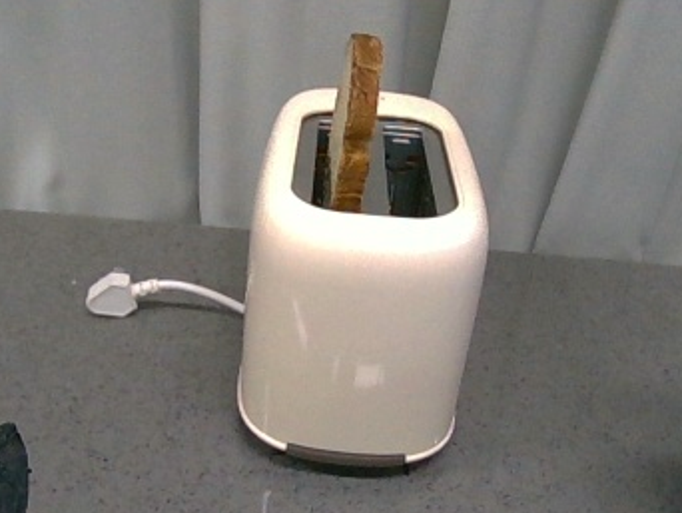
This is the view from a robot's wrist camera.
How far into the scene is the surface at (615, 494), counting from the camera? Close to 0.491 metres.
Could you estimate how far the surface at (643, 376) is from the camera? It's roughly 0.600 metres from the lens.
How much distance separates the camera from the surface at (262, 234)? The camera is 0.419 metres from the surface at (262, 234).
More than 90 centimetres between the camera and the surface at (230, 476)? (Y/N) N
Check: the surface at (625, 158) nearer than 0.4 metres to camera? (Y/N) N
